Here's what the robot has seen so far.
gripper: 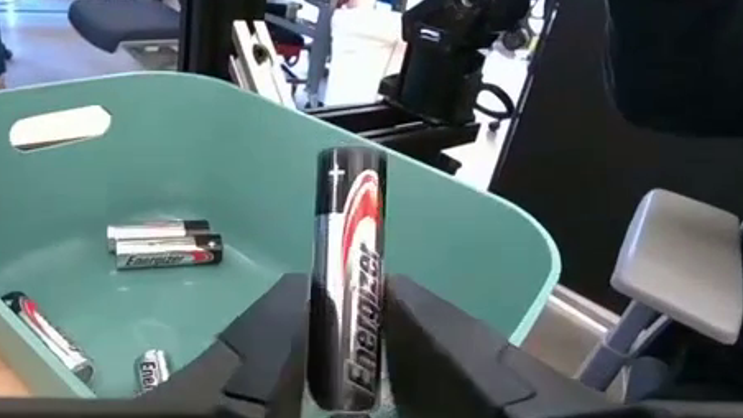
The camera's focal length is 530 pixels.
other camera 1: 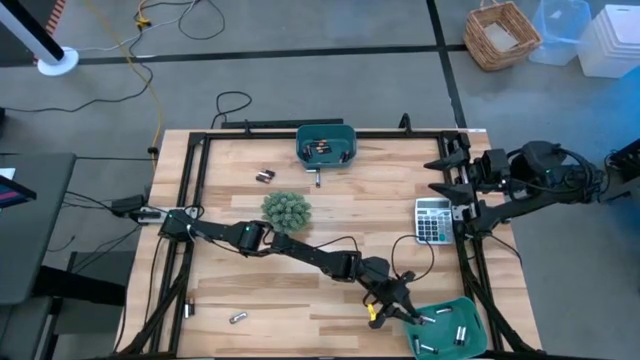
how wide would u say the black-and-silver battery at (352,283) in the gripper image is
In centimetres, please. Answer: 1.3
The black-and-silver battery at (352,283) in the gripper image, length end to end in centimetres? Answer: 4.8
